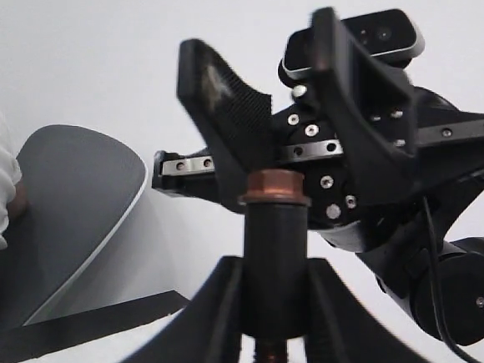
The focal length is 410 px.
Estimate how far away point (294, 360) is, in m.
0.750
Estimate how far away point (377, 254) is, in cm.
27.3
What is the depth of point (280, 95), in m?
0.753
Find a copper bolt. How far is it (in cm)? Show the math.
Position in the image: (274, 187)
Endpoints: (248, 186), (302, 187)
Span in pixels = √((302 − 248)² + (187 − 186)²) = 54 px
True span ≈ 1.5 cm
Depth = focal length × true span / span in pixels = 410 × 1.5 / 54 = 11.4 cm
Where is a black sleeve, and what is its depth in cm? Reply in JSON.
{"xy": [273, 261], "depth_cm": 10.4}
